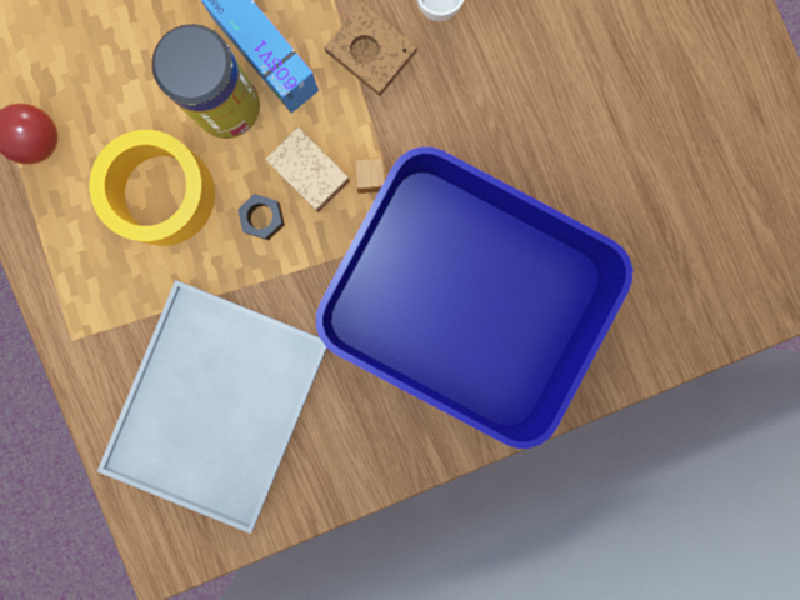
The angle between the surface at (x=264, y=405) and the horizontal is 0°.
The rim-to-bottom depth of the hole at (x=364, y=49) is 0.4 inches.
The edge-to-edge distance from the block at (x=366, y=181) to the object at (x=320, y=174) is 0.3 inches.
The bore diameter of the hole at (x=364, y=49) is 1.1 inches.
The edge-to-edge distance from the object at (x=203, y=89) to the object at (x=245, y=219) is 2.5 inches.
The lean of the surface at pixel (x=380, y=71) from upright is 90°.
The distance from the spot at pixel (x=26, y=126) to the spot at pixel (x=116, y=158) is 3.3 inches.
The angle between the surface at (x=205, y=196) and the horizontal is 89°.
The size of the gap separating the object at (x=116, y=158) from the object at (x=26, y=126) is 2.1 inches.
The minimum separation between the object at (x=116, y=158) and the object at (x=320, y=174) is 2.3 inches.
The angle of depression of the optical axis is 89°.
